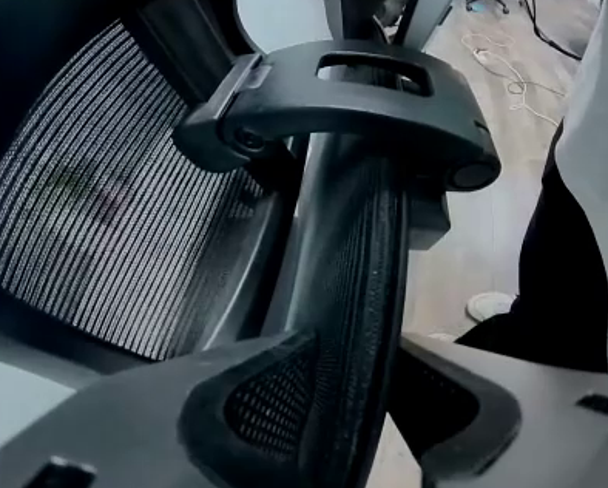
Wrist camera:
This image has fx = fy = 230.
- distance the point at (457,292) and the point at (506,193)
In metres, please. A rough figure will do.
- It comes to 0.47 m.
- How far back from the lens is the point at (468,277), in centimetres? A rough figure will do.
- 69 cm, roughly.
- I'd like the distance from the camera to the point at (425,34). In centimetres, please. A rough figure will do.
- Around 12 cm.
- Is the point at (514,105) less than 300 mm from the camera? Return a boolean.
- False
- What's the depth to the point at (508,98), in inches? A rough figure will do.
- Its depth is about 32 in.
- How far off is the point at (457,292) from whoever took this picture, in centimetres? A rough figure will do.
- Its depth is about 70 cm.
